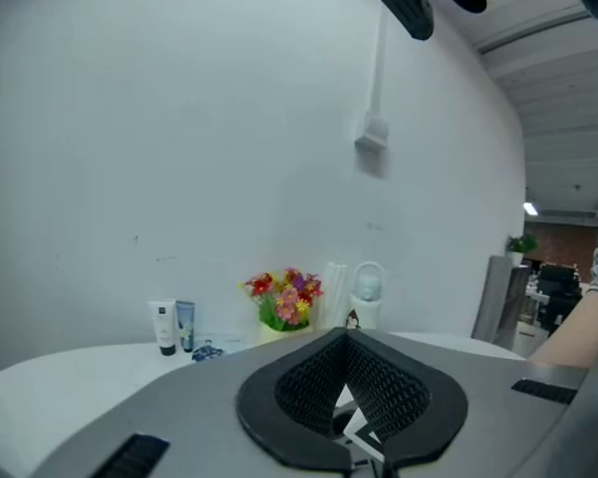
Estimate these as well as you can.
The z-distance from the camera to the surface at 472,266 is 71.3 centimeters.
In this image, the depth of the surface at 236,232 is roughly 42.5 centimeters.
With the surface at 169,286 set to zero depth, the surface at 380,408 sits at -33.1 centimeters.
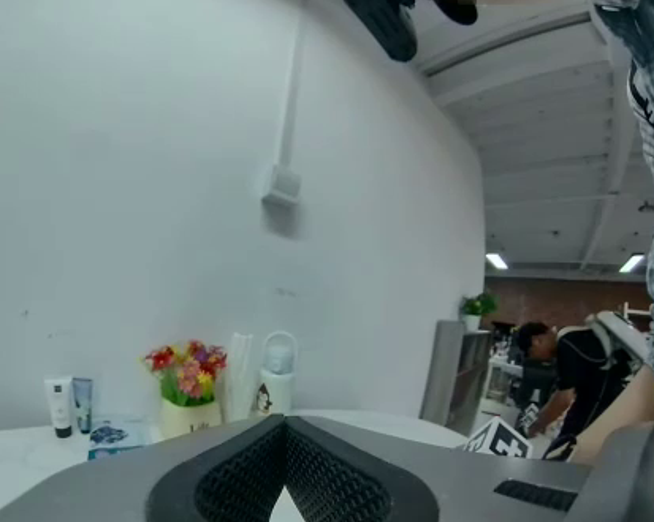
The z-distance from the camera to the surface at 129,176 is 38.4 centimeters.
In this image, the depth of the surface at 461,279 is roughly 150.7 centimeters.
